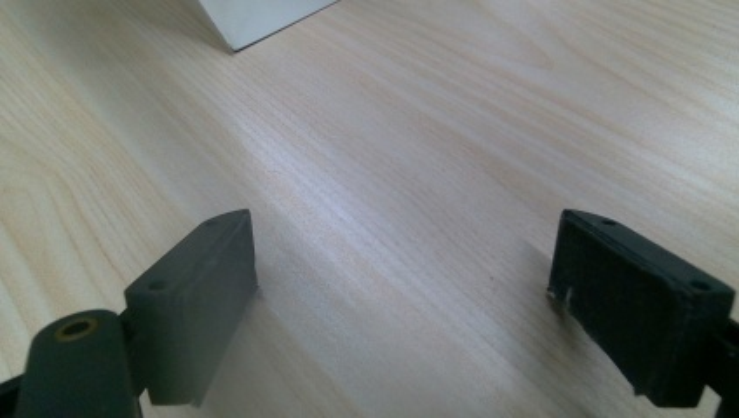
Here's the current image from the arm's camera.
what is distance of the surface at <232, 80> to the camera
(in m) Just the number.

0.141

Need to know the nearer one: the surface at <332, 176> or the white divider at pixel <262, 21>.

surface at <332, 176>

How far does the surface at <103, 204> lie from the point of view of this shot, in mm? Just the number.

116

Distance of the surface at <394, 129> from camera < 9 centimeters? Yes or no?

no

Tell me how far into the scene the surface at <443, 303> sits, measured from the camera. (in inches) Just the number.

4.0

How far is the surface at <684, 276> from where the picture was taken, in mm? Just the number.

61

